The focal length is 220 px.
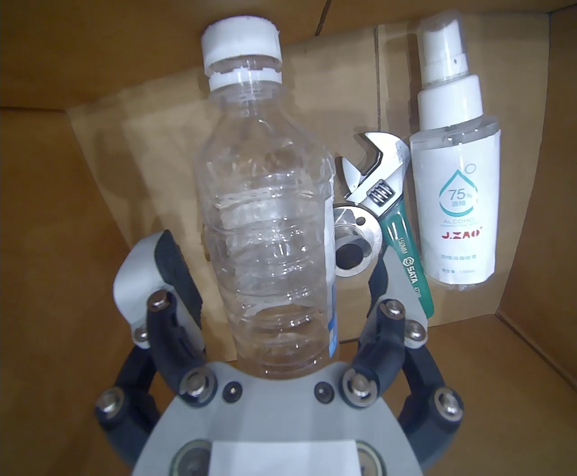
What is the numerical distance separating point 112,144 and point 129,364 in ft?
0.424

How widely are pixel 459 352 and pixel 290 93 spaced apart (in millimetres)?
234

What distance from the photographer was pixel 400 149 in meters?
0.131

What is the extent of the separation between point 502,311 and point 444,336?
0.193 feet

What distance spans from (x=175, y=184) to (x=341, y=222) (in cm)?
11.3

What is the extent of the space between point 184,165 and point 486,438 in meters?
0.261

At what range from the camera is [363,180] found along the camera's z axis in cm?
13.9

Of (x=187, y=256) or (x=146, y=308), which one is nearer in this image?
(x=146, y=308)

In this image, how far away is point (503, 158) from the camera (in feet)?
0.446

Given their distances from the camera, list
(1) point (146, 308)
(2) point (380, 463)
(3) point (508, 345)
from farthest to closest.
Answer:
1. (3) point (508, 345)
2. (1) point (146, 308)
3. (2) point (380, 463)

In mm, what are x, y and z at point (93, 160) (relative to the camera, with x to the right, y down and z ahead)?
(-122, -53, 134)

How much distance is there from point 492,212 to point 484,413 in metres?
0.136

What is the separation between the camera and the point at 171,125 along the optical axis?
4.95 inches

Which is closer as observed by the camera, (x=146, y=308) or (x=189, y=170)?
(x=146, y=308)

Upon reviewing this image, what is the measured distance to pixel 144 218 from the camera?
5.88 inches

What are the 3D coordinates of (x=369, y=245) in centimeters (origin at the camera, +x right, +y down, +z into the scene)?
(6.1, 0.3, 14.6)

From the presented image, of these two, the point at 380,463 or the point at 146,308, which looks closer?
the point at 380,463

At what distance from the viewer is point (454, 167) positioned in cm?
11.0

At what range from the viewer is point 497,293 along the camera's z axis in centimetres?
18.0

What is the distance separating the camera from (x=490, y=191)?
110mm

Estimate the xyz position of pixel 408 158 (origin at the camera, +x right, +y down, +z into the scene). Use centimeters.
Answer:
(8.1, -5.2, 13.3)

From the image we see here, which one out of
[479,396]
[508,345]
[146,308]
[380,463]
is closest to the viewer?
[380,463]

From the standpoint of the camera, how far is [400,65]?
0.115 meters
